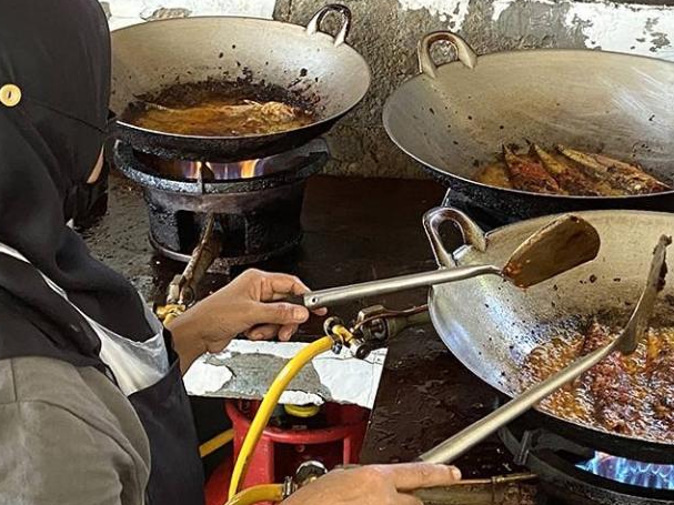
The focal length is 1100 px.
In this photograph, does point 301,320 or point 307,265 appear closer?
point 301,320

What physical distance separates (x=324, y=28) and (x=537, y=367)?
1621mm

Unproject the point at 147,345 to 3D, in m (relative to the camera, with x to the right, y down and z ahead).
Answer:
(-0.27, 0.13, 1.58)

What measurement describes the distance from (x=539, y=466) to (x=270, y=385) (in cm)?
105

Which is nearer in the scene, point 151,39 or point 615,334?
point 615,334

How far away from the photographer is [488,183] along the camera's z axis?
2421mm

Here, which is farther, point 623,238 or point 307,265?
point 307,265

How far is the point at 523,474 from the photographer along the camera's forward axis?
1.76 meters

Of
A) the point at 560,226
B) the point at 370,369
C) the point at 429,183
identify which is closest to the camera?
the point at 560,226

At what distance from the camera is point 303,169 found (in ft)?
8.59

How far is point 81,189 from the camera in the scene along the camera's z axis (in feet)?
4.85

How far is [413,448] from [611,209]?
581 mm

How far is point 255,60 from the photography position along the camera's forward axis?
2982 millimetres

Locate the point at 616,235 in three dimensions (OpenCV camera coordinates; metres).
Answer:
(0.50, -0.03, 1.93)

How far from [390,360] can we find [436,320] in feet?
1.80

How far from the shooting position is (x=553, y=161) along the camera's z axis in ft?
8.41

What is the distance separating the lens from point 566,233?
177 centimetres

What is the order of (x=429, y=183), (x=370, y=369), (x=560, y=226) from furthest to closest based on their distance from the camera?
(x=429, y=183) > (x=370, y=369) > (x=560, y=226)

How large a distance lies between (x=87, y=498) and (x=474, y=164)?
158cm

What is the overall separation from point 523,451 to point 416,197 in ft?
5.29

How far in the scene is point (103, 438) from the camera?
1.27 m

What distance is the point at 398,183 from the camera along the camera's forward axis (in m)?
3.24

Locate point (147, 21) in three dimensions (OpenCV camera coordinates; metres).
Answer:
(-0.50, -0.61, 2.98)
